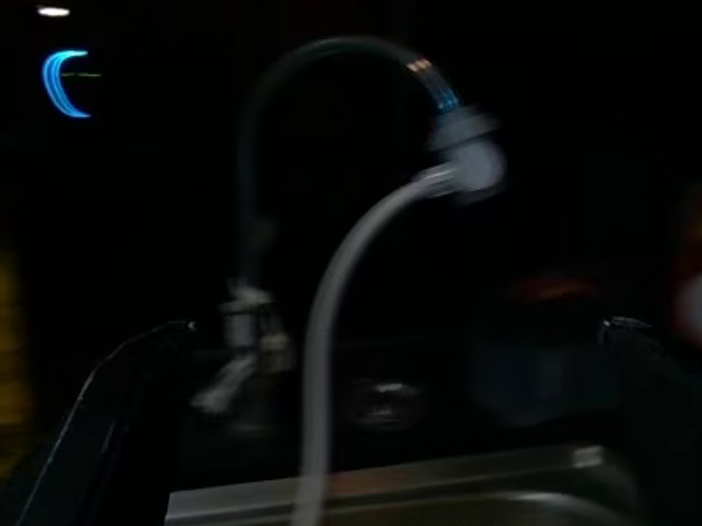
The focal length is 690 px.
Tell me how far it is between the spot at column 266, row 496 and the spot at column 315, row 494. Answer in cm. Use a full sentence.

Taking depth into account, the spot at column 266, row 496 and the spot at column 315, row 494 are 3.8 cm apart.

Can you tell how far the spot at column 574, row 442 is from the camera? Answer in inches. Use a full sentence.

Relative to the camera, the spot at column 574, row 442 sits at a depth of 21.3 in.

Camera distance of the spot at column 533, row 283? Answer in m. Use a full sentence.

From the viewpoint of this photo, the spot at column 533, row 283 is 0.561 m away.

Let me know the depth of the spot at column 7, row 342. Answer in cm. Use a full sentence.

In camera coordinates, the spot at column 7, row 342 has a depth of 47.3 cm.

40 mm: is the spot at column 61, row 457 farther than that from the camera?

yep

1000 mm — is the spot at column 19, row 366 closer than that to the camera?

yep

